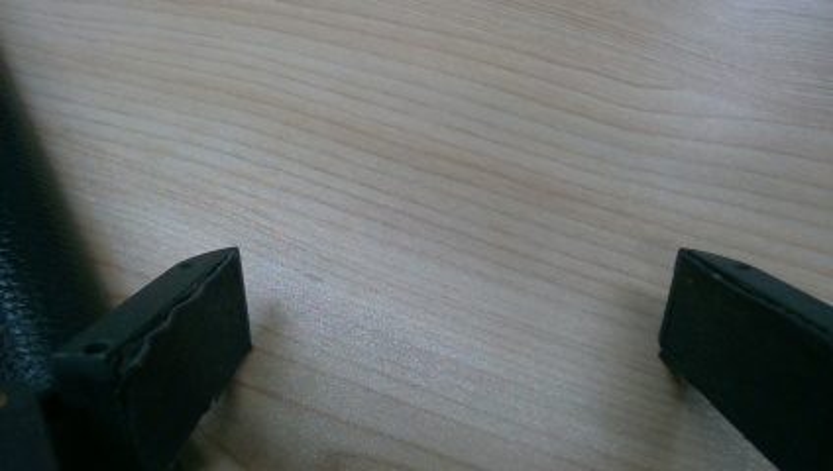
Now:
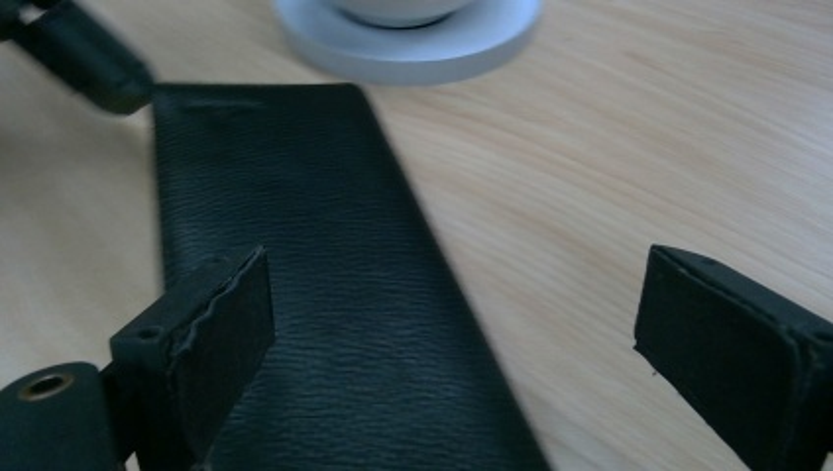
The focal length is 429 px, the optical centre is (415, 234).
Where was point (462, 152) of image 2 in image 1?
[125, 22]
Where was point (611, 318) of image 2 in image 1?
[314, 188]
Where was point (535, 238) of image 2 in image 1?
[216, 110]
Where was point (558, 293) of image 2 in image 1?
[242, 173]
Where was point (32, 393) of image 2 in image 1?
on the gripper
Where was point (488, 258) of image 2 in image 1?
[145, 151]
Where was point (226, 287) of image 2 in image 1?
on the gripper
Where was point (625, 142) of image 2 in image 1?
out of view
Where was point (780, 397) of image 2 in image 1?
on the gripper
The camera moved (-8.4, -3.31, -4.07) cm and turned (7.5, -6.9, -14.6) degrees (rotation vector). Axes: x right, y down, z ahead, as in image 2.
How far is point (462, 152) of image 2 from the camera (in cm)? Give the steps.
In image 1: (125, 22)
Lens distortion: small
Without the rotation = (125, 22) rotated by (-7.5, 6.9, 14.6) degrees = (256, 47)
Disparity in x = 256 − 462 = -206 px
Pixels from centre = 256 − 415 = -159 px
Depth = (focal length × move right − pixels from centre × move ahead) ÷ disparity = (429 × (-8.4) − (-159) × (-4.07)) ÷ (-206) = (-3603.6 − 647.13) ÷ (-206) = -4250.73 ÷ (-206) = 20.6 cm
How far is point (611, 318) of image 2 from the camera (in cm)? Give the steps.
In image 1: (314, 188)
Lens distortion: small
Without the rotation = (314, 188) rotated by (-7.5, 6.9, 14.6) degrees = (375, 227)
Disparity in x = 375 − 611 = -236 px
Pixels from centre = 375 − 415 = -40 px
Depth = (focal length × move right − pixels from centre × move ahead) ÷ disparity = (429 × (-8.4) − (-40) × (-4.07)) ÷ (-236) = (-3603.6 − 162.8) ÷ (-236) = -3766.4 ÷ (-236) = 16.0 cm
